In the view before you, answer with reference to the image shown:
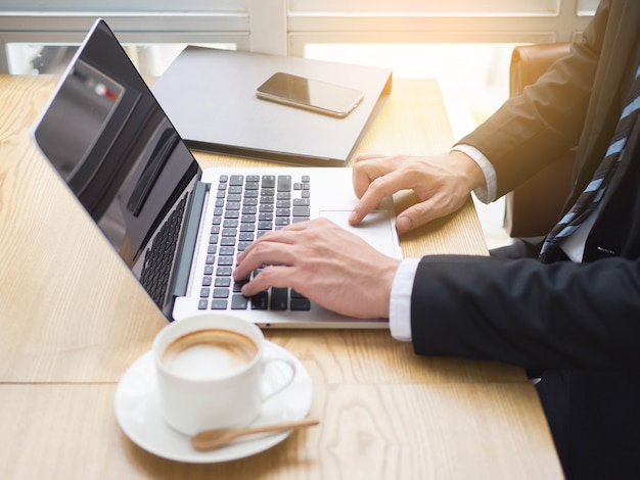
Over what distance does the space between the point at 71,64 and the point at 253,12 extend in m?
0.85

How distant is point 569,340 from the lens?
751 millimetres

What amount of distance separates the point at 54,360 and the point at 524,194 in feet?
3.33

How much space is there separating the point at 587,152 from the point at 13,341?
0.81 metres

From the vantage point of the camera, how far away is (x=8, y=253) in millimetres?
948

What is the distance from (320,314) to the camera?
816 mm

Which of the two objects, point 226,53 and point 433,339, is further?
point 226,53

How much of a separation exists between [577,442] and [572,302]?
0.35 m

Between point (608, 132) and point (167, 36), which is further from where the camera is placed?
point (167, 36)

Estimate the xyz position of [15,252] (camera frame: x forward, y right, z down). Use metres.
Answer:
(0.95, -0.38, 0.02)

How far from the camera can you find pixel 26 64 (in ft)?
5.55

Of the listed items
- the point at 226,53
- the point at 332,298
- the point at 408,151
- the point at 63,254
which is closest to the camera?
the point at 332,298

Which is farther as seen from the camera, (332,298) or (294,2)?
(294,2)

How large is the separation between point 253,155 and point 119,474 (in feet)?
2.12

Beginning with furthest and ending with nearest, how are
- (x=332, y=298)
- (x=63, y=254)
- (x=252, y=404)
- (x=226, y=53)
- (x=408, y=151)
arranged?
(x=226, y=53)
(x=408, y=151)
(x=63, y=254)
(x=332, y=298)
(x=252, y=404)

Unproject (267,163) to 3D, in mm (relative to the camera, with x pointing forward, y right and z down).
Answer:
(1176, -82, -118)

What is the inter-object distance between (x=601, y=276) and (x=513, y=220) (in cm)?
78

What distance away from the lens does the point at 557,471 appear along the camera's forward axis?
0.65m

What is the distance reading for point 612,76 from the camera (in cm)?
106

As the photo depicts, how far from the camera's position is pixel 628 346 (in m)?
0.75

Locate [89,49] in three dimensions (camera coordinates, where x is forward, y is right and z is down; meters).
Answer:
(0.84, -0.26, -0.21)

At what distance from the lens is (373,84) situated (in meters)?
1.38

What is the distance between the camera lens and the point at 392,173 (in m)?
1.03
